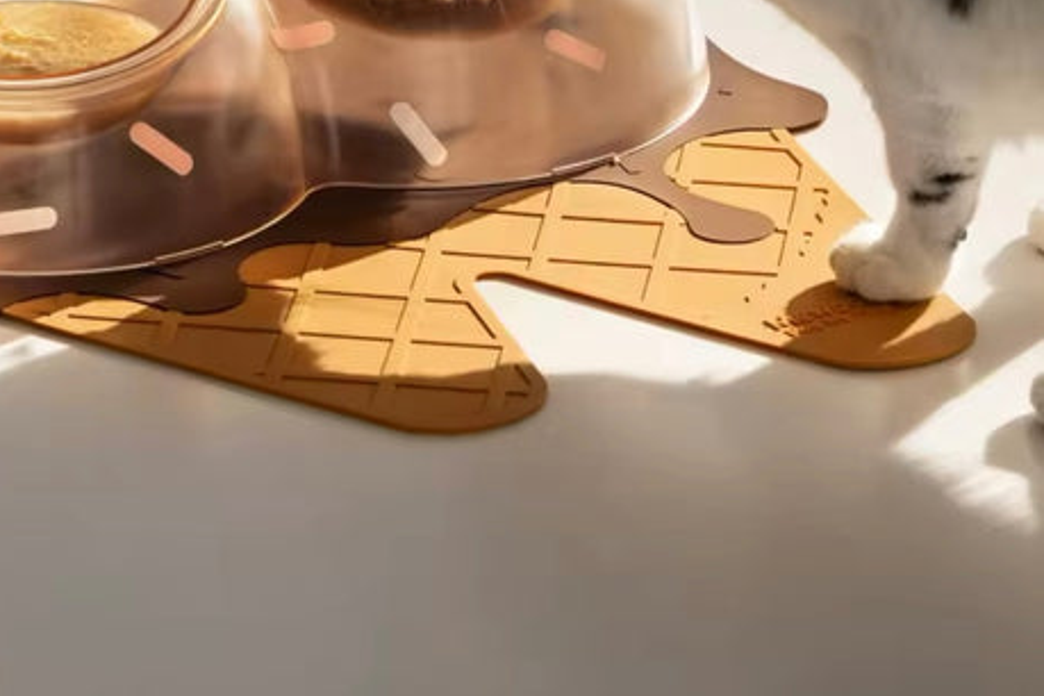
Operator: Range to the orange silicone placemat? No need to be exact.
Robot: 99 cm
